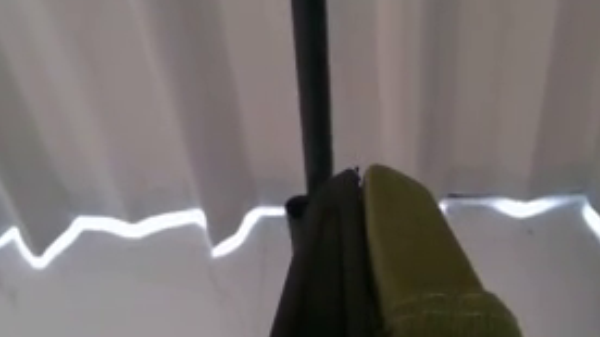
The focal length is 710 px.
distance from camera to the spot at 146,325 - 1.35m
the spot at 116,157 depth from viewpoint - 1.43m
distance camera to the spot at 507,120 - 1.32m
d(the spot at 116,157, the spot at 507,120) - 0.77m
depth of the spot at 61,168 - 1.47m
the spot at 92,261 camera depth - 1.48m
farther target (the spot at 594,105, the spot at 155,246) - The spot at 155,246
